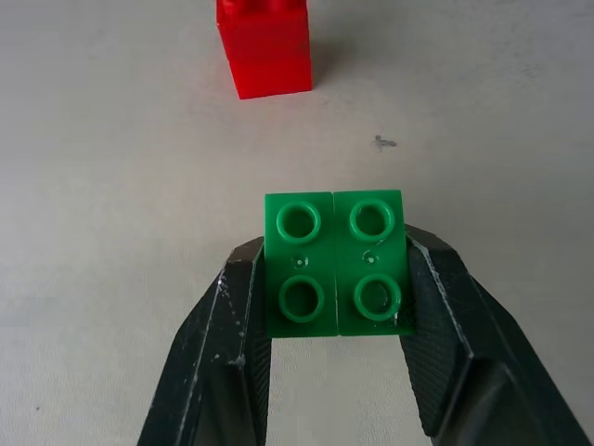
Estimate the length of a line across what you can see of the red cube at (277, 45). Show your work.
Real size ≈ 3.1 cm
Opposite edges: (225, 49), (308, 43)
Apparent size = √((308 - 225)² + (49 - 43)²) = 83 px
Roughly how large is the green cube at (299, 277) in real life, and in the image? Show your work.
Real size ≈ 3.3 cm
Opposite edges: (297, 194), (301, 337)
Apparent size = √((301 - 297)² + (337 - 194)²) = 143 px
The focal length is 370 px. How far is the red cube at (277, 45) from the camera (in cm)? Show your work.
Distance = focal length · real size / apparent size = 370 · 3.1 / 83 = 13.8 cm
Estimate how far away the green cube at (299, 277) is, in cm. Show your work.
Distance = focal length · real size / apparent size = 370 · 3.3 / 143 = 8.5 cm
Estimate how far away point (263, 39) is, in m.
0.133
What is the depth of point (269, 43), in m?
0.134
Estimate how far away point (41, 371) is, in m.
0.121
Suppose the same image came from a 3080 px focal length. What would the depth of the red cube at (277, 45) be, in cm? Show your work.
Distance = focal length · real size / apparent size = 3080 · 3.1 / 83 = 115.0 cm
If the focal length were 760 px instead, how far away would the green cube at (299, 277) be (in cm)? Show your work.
Distance = focal length · real size / apparent size = 760 · 3.3 / 143 = 17.5 cm
